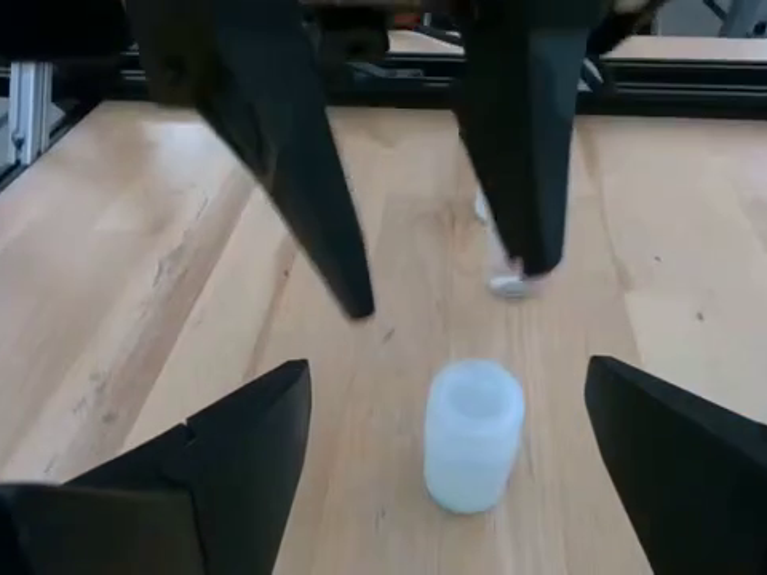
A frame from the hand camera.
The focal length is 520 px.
Would you mind estimating how wide the small white bottle at (473, 435) is? Tell me briefly.
About 3.3 cm.
